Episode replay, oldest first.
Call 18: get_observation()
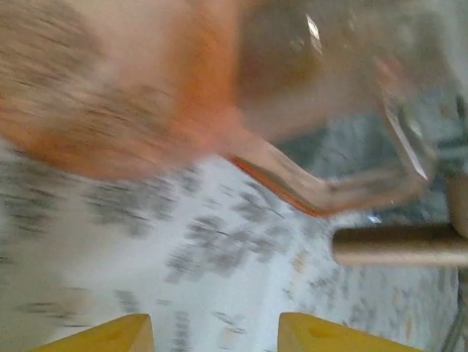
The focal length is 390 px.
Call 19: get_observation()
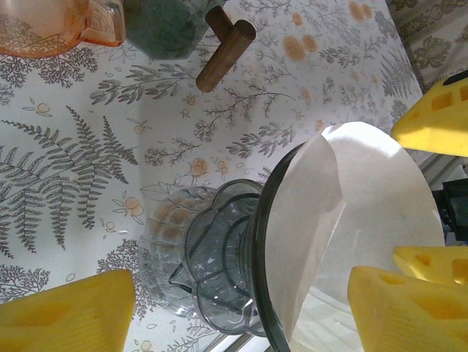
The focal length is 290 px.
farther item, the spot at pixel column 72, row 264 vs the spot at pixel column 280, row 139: The spot at pixel column 280, row 139
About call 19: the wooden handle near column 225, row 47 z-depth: 23.6 cm
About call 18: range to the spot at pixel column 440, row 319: 52.8 cm
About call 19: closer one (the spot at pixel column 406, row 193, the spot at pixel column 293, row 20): The spot at pixel column 406, row 193
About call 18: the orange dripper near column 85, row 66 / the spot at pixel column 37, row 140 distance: 2.5 cm
